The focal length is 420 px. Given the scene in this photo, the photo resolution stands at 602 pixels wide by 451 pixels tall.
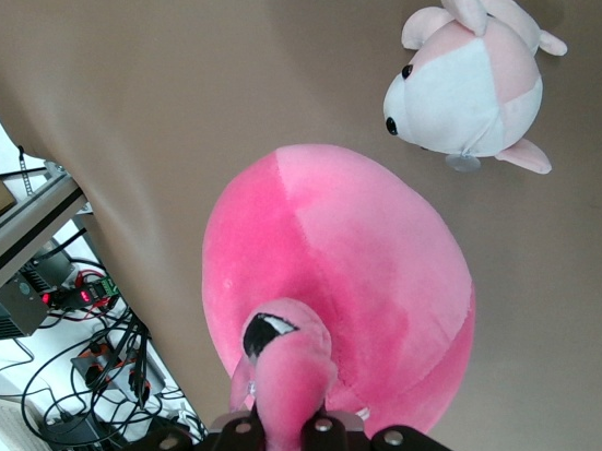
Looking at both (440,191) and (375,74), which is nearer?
(375,74)

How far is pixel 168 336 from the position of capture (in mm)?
710

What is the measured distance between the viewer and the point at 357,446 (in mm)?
112

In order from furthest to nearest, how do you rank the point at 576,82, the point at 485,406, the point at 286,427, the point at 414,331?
the point at 485,406, the point at 576,82, the point at 414,331, the point at 286,427

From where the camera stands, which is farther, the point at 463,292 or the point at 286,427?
the point at 463,292

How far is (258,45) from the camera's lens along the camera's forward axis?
0.441 meters

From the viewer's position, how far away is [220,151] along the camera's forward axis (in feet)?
1.678

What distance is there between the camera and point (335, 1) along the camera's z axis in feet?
1.344

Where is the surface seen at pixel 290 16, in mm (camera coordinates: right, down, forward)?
(-10, -206, 422)

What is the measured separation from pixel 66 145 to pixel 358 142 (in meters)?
0.356

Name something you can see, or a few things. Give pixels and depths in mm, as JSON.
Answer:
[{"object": "small pale pink-and-white puppy plush", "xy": [471, 78], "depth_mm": 288}]

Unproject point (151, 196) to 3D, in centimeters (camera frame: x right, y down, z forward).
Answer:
(-19.3, -3.8, 55.8)

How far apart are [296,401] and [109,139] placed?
19.08 inches

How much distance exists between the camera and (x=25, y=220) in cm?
46.2

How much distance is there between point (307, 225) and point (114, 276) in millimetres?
571

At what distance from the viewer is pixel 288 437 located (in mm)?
117

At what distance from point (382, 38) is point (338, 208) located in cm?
31.9

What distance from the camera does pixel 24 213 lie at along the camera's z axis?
1.536 feet
